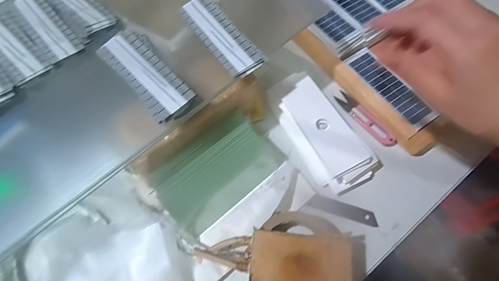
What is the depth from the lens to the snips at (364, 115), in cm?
37.6
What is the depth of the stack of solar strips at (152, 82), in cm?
28.3
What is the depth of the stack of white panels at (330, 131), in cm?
34.8
